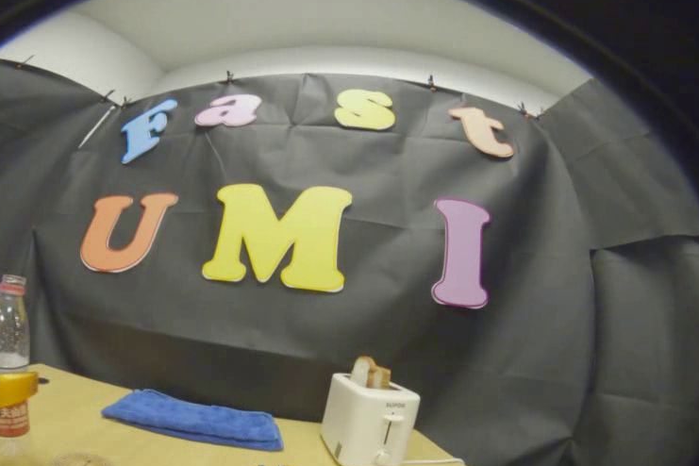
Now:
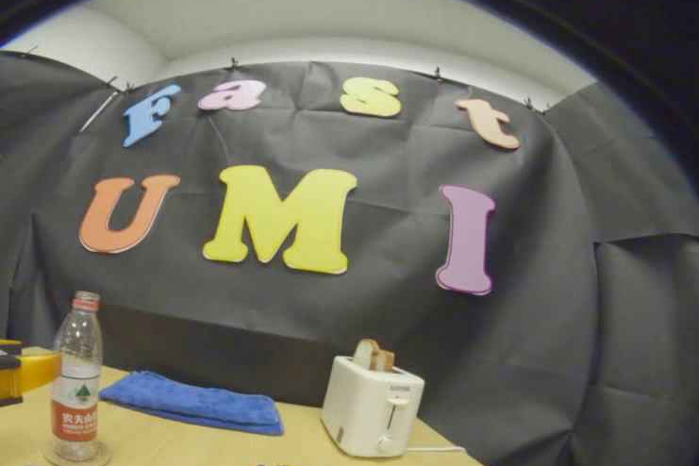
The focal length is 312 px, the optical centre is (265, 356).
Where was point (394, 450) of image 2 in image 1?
[391, 463]
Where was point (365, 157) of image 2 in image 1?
[360, 172]
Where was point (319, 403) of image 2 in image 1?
[318, 418]
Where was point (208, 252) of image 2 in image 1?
[207, 271]
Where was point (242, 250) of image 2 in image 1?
[241, 269]
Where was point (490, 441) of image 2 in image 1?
[487, 451]
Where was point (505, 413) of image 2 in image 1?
[503, 424]
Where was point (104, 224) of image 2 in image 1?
[104, 243]
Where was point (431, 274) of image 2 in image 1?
[427, 289]
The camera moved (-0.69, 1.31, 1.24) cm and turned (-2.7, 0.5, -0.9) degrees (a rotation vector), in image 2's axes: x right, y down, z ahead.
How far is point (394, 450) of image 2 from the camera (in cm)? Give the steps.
Match in image 1: (391, 463)
Lens distortion: too large to triangulate
Depth by eye ≈ 47.4 cm
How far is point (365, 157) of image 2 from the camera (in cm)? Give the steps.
Match in image 1: (360, 172)
Lens distortion: too large to triangulate
Depth by eye ≈ 62.0 cm
